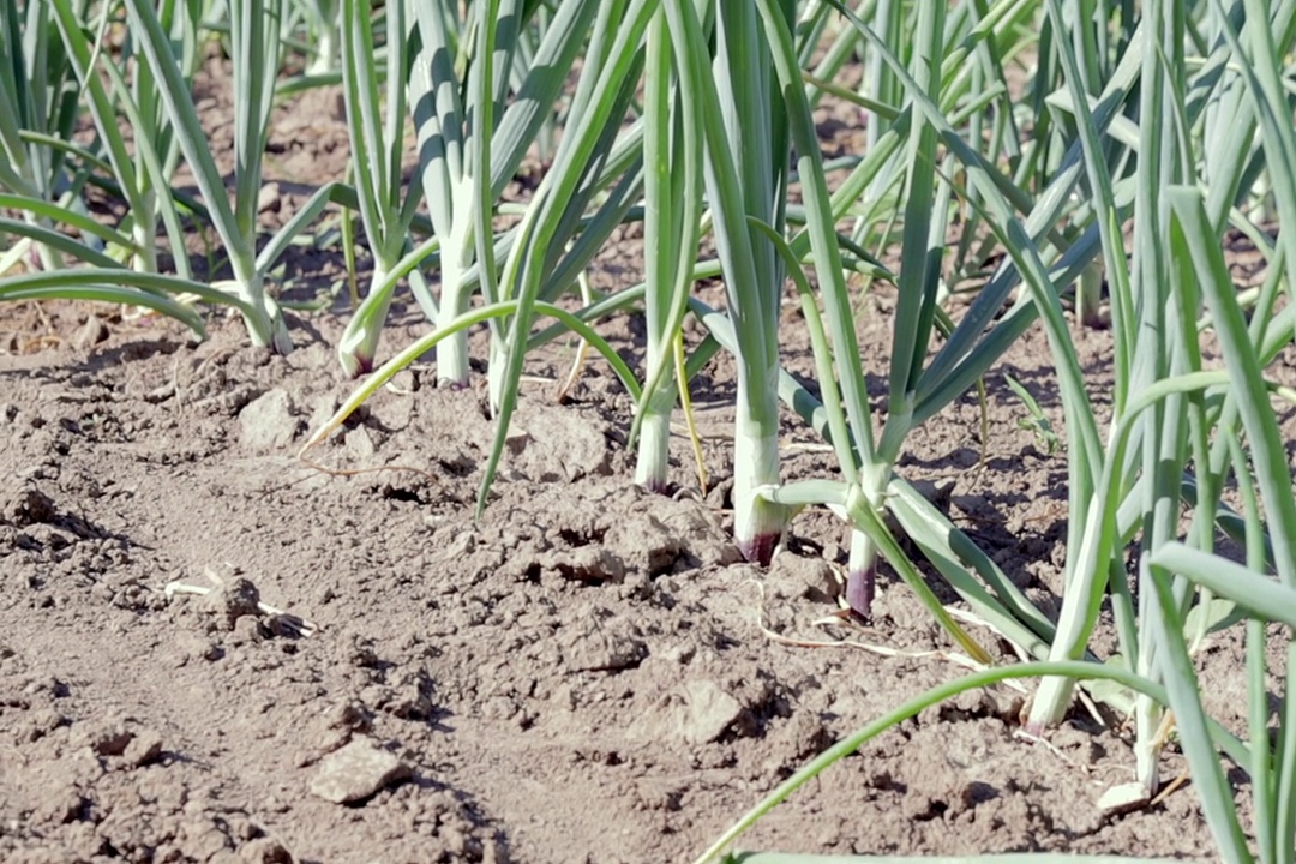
Measured in 3D, the distance from the onion plant at pixel (667, 250) to the surface at (304, 485) is 0.3 meters.
The onion plant at pixel (667, 250) sits 1.3 meters from the camera.
In this image, the depth of the pebble at pixel (357, 772) is roughly 1.1 meters.
The distance from the camera to the surface at (304, 485) is 1.4 meters.
Given the surface at (193, 426) and the surface at (5, 592), the farther one from the lens is the surface at (193, 426).
